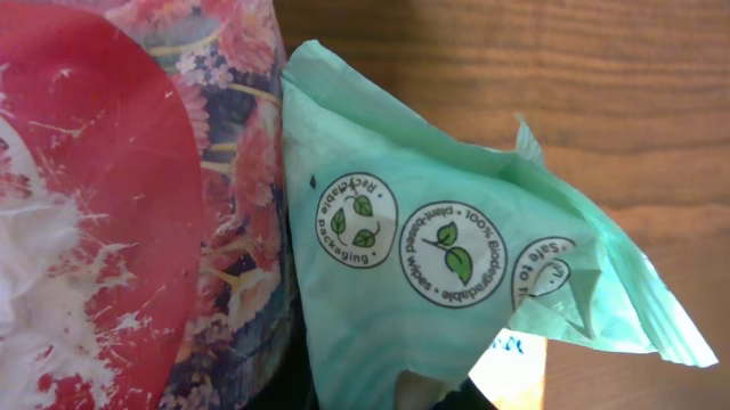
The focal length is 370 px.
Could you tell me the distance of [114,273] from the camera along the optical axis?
0.061 meters

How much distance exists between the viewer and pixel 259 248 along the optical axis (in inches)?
2.78

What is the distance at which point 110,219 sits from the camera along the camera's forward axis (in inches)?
2.40

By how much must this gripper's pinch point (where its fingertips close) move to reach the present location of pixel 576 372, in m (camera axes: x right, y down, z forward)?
(0.101, 0.047, 0.082)

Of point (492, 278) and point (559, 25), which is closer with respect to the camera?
point (492, 278)

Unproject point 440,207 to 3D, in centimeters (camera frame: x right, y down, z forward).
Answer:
(1.3, 0.0, 6.6)

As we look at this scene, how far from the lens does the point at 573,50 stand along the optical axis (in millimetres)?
159

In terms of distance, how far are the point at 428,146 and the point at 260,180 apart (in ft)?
0.112

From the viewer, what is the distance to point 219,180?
0.218 ft

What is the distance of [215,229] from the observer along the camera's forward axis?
6.6cm

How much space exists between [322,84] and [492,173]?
41 mm

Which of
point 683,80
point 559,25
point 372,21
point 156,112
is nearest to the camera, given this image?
point 156,112

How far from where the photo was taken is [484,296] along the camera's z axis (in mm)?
62

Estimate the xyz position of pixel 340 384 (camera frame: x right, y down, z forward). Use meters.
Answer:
(-0.005, 0.031, 0.063)

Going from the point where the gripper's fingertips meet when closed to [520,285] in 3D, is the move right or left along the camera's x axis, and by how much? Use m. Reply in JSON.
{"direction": "right", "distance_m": 0.027}

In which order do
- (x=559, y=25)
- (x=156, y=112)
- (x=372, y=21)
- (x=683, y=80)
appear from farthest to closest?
(x=683, y=80) → (x=559, y=25) → (x=372, y=21) → (x=156, y=112)

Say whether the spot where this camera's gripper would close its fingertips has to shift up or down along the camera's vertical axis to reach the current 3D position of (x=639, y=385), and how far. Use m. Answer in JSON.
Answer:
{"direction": "down", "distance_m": 0.060}

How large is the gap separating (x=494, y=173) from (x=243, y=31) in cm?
5.6

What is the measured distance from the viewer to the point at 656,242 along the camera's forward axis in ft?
0.608

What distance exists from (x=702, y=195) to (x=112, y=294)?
254 millimetres

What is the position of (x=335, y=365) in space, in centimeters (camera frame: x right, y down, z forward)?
(-0.6, 2.7, 6.4)

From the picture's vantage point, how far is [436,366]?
0.061 metres

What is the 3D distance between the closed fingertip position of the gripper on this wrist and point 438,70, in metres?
0.101

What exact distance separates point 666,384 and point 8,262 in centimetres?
27.3

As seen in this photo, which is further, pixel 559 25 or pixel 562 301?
pixel 559 25

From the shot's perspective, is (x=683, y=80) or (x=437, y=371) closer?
(x=437, y=371)

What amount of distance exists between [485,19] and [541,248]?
11.5 cm
